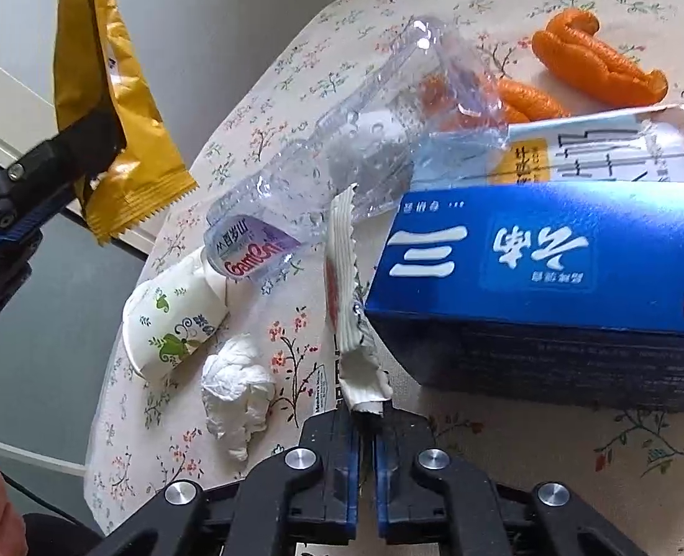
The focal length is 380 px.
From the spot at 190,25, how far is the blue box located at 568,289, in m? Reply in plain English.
Approximately 0.645 m.
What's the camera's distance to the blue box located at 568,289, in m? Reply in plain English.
It's 0.070 m away.
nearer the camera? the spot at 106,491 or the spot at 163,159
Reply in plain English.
The spot at 163,159 is the nearer one.
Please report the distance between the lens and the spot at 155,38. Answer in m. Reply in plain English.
0.444 m, roughly.
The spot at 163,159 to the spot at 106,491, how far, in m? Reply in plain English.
Straight line: 0.302 m.
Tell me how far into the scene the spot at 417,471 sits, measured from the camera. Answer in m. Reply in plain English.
Roughly 0.072 m.
